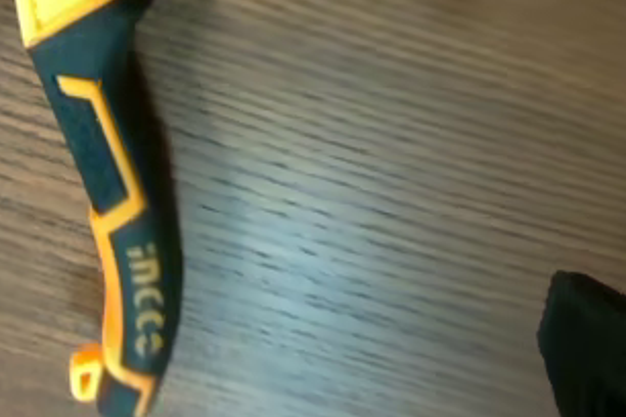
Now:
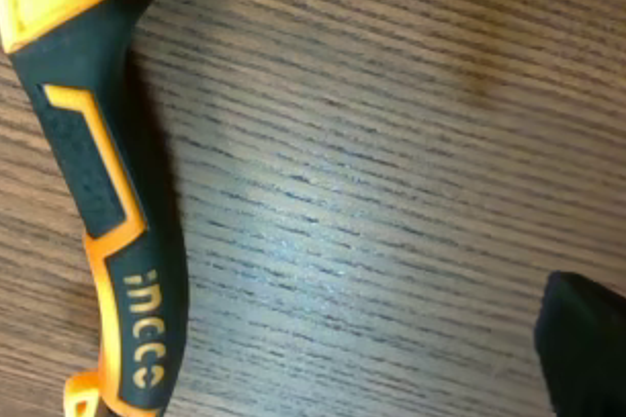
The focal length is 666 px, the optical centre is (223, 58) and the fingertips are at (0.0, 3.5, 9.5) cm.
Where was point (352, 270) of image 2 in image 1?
[331, 251]
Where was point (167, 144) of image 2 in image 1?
[163, 133]
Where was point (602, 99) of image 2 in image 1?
[547, 90]
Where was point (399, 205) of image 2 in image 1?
[370, 189]
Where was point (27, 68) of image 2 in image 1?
[43, 60]
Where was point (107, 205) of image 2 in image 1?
[111, 183]
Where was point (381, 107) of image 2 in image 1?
[354, 100]
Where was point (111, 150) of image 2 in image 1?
[115, 133]
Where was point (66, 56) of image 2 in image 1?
[77, 50]
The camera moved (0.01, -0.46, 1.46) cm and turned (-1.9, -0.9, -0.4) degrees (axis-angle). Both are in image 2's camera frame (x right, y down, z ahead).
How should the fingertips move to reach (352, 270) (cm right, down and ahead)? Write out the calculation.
Match in image 1: (331, 251)
Lens distortion: small
Corrected for the turn = (331, 251) rotated by (1.9, 0.9, 0.4) degrees = (339, 229)
Parallax in y = 229 - 270 = -41 px
Pixels from centre = 229 - 58 = 171 px
Depth = (focal length · move down - pixels from centre · move ahead) / parallax = (666 · (-0.46) - 171 · 1.46) / (-41) = (-306.36 - 249.66) / (-41) = -556.02 / (-41) = 13.6 cm
Right of the camera = (x - centre x) · depth / focal length = (352 - 223) · 13.6 / 666 = 2.6 cm
Down from the camera = (y - centre y) · depth / focal length = (270 - 58) · 13.6 / 666 = 4.3 cm
From the fingertips = (right, down, depth) - fingertips = (2.6, 4.3, 13.6) - (0.0, 3.5, 9.5) = (2.6, 0.8, 4.1) cm
Would the fingertips close on that exact spot? no
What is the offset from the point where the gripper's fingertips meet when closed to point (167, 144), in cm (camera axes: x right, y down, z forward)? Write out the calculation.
Match in image 1: (163, 133)
Lens distortion: small
Corrected for the turn = (163, 133) rotated by (1.9, 0.9, 0.4) degrees = (173, 110)
Parallax in y = 110 - 144 = -34 px
Pixels from centre = 110 - 58 = 52 px
Depth = (focal length · move down - pixels from centre · move ahead) / parallax = (666 · (-0.46) - 52 · 1.46) / (-34) = (-306.36 - 75.92) / (-34) = -382.28 / (-34) = 11.2 cm
Right of the camera = (x - centre x) · depth / focal length = (167 - 223) · 11.2 / 666 = -0.9 cm
Down from the camera = (y - centre y) · depth / focal length = (144 - 58) · 11.2 / 666 = 1.4 cm
From the fingertips = (right, down, depth) - fingertips = (-0.9, 1.4, 11.2) - (0.0, 3.5, 9.5) = (-0.9, -2.1, 1.7) cm
Would the fingertips close on that exact spot? no
